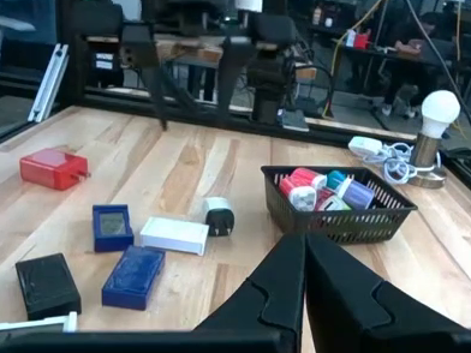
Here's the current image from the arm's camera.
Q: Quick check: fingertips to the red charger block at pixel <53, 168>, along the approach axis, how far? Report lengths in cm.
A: 32.1
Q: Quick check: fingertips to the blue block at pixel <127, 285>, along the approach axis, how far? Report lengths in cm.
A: 16.4
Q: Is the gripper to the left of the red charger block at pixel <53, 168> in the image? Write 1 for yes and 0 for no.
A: 0
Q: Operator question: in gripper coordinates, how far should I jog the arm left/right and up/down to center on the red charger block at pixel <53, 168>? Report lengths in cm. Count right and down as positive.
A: -26.1, 7.6
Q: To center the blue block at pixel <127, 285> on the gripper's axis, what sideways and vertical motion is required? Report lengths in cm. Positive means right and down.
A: -12.7, 12.2
